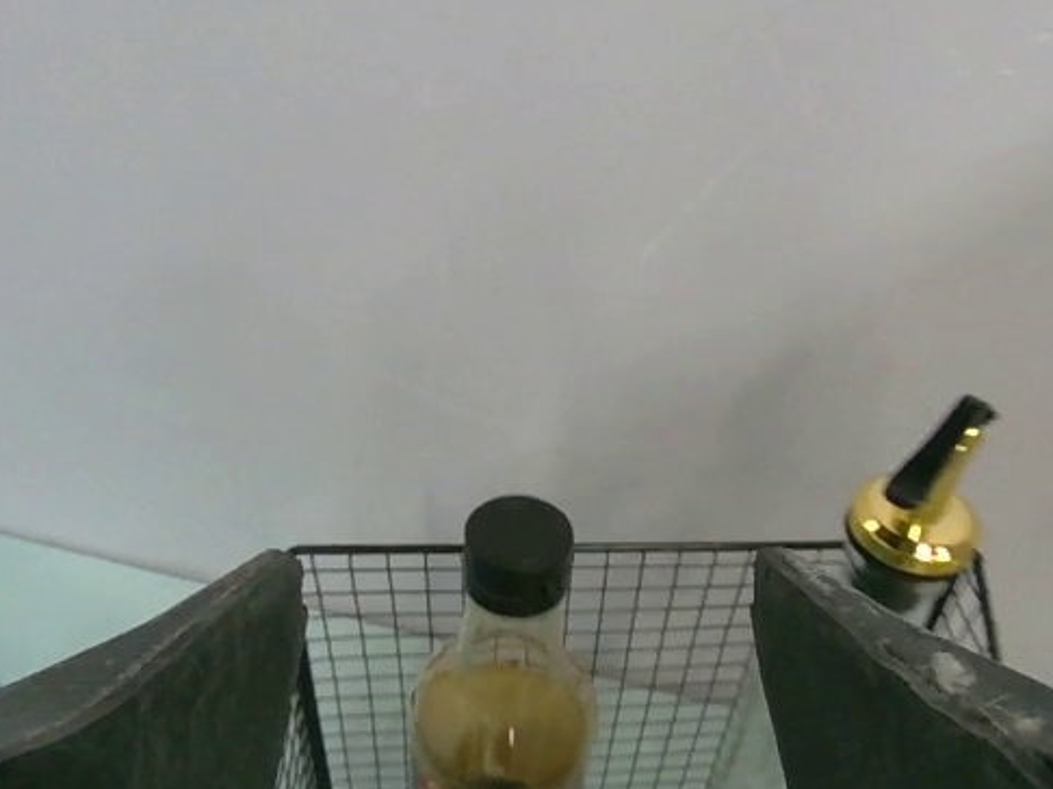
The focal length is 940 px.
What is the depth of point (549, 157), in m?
0.38
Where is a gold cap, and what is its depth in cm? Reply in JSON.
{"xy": [915, 527], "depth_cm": 24.8}
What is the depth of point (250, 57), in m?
0.38
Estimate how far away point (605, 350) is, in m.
0.43
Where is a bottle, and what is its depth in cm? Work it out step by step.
Location: (505, 712)
Edges: (412, 736), (592, 736)
Size in pixels = 592 - 412 = 180 px
Real size ≈ 6.0 cm
Distance from the camera = focal length × real size / size in pixels = 940 × 6.0 / 180 = 31.3 cm
